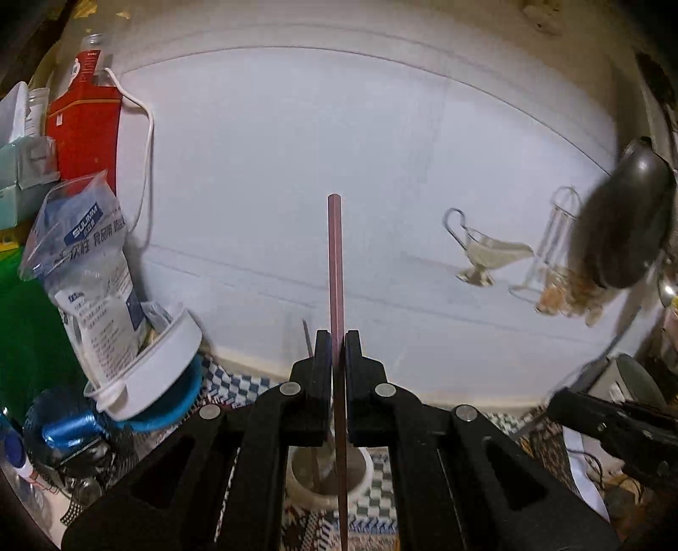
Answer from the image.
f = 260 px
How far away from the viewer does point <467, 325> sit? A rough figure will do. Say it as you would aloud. Twelve inches
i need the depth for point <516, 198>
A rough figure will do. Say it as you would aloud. Nine inches
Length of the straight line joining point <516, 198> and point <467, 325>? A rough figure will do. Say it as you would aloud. Seven inches
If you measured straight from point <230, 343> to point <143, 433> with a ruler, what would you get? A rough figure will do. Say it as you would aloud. Eight inches
